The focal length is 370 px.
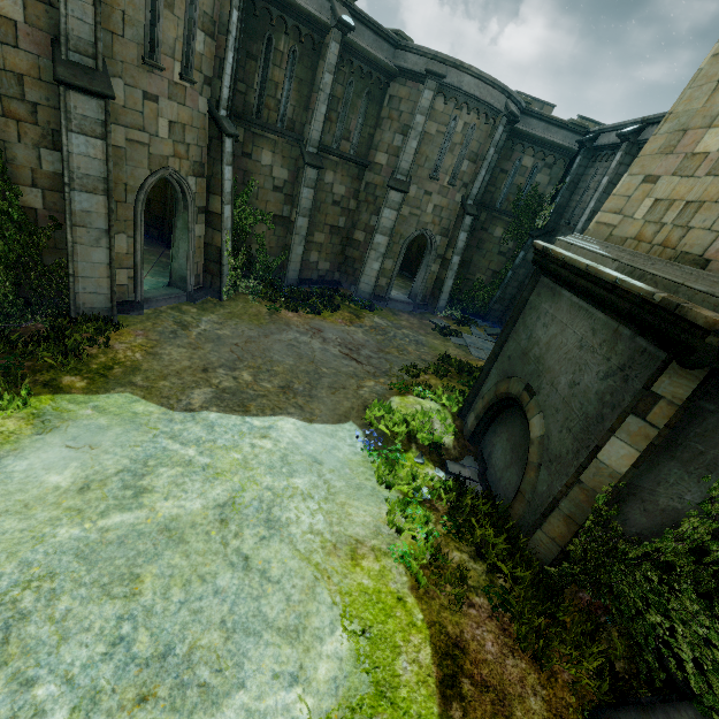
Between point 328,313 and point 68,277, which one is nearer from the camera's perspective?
point 68,277

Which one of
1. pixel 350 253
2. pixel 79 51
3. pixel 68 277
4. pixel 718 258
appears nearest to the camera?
pixel 718 258

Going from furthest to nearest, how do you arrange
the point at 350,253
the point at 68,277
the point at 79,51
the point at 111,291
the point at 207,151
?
the point at 350,253 → the point at 207,151 → the point at 111,291 → the point at 68,277 → the point at 79,51

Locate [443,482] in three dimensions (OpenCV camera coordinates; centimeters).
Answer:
(180, 264, 789)

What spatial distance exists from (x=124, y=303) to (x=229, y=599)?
9164 millimetres

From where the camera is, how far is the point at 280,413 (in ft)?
27.5

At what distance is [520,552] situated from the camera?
6295mm

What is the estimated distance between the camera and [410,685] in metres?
4.40

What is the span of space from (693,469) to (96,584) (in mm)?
7850

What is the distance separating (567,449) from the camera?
236 inches

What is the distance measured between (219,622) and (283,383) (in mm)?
5971

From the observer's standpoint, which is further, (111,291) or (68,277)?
(111,291)

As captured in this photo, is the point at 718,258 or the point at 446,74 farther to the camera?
the point at 446,74

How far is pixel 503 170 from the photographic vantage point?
743 inches

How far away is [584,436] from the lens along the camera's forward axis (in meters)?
5.70

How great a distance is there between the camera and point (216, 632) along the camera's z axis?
4.28 m

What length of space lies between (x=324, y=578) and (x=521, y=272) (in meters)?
19.2

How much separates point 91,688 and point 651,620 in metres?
6.88

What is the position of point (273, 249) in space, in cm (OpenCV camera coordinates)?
(-371, -475, 1581)

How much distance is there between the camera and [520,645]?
5.02m

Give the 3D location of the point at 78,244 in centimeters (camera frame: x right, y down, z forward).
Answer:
(-673, -276, 882)

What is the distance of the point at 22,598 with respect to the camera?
4009mm

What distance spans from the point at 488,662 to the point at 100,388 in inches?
329
